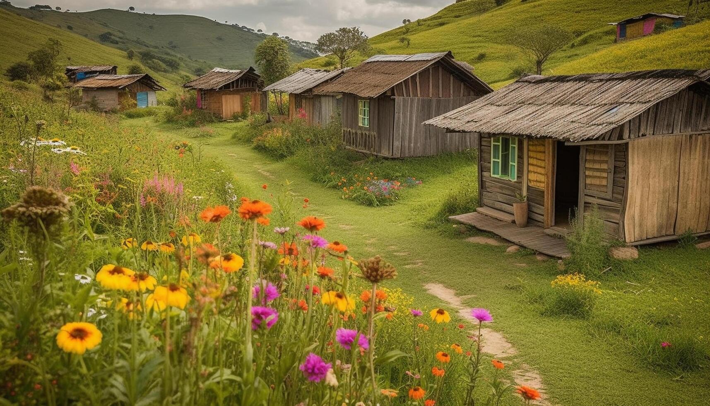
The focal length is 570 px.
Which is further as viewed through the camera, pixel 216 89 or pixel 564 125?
pixel 216 89

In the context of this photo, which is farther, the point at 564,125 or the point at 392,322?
the point at 564,125

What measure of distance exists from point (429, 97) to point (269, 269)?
52.3ft

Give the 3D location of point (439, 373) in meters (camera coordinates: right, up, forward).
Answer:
(0.48, -0.97, 3.24)

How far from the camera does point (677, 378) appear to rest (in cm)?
565

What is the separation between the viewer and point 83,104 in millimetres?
37844

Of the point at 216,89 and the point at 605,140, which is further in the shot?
the point at 216,89

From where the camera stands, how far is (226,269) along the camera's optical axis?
6.81 feet

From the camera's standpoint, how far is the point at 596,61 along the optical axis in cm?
3044

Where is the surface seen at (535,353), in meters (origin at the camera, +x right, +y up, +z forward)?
(1.98, -1.65, 6.29)

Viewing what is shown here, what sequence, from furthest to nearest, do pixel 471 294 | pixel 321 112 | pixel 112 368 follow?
pixel 321 112 > pixel 471 294 > pixel 112 368

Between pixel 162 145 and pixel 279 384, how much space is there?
11.4 m

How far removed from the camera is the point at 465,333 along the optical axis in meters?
6.76

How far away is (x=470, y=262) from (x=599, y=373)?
4.01 m

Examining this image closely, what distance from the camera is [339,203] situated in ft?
46.8

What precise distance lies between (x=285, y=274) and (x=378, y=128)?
1508 cm

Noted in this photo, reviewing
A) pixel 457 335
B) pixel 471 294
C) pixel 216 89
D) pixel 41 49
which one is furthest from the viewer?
pixel 41 49

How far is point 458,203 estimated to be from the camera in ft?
42.0

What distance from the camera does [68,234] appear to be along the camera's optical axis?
2418 mm

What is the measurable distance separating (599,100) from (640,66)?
64.8ft

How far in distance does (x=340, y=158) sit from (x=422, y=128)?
2.81 meters

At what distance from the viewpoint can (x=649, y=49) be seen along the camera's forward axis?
2928 cm

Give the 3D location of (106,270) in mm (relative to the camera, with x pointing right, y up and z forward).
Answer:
(-860, -234, 1974)
